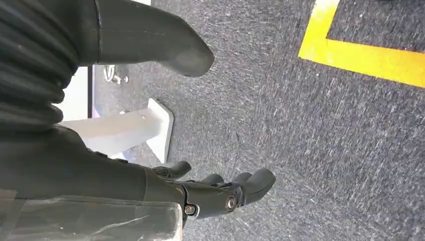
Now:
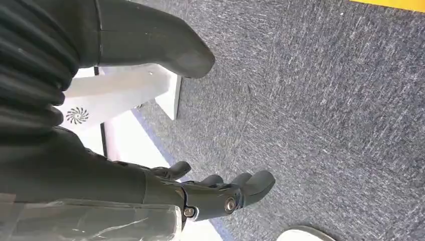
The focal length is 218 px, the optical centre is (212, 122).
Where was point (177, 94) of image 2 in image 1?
[168, 138]
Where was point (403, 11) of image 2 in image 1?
[368, 76]
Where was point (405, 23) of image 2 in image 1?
[371, 86]
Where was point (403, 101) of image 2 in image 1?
[379, 155]
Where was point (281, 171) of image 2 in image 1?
[271, 221]
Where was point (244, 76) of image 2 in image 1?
[233, 124]
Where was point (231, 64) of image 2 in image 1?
[221, 112]
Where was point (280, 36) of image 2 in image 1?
[265, 90]
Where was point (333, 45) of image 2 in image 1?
[312, 101]
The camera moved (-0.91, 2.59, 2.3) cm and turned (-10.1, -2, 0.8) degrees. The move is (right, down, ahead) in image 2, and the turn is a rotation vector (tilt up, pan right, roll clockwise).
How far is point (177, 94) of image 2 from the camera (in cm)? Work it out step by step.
Same point in image 1: (168, 138)
Lens distortion: small
Corrected for the turn = (168, 138) rotated by (10.1, 2, -0.8) degrees = (176, 100)
Disparity in y = 100 - 94 = 6 px, too small to triangulate
Depth ≈ 109.8 cm
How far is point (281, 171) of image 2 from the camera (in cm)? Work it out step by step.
Same point in image 1: (271, 221)
Lens distortion: small
Corrected for the turn = (271, 221) rotated by (10.1, 2, -0.8) degrees = (276, 178)
Disparity in y = 178 - 171 = 7 px, too small to triangulate
Depth ≈ 70.7 cm
